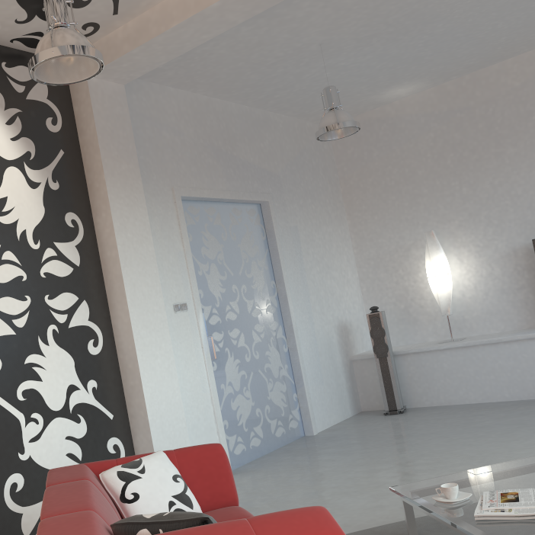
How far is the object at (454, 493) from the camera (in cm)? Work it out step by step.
Endpoints: (435, 490), (471, 496)
Actual size ~ 17.0 cm
Size in pixels = sqrt((471 - 435)**2 + (496 - 490)**2) = 36 px
Focal length ~ 680 px
Distance = focal length * actual size / size in pixels = 680 * 17.0 / 36 = 321.1 cm
